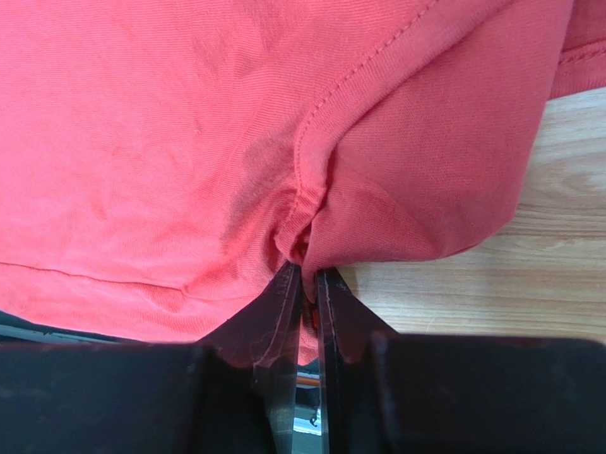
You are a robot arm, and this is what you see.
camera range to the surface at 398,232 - 12.4 cm.
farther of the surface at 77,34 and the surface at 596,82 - The surface at 77,34.
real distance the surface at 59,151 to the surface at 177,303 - 8.6 cm.
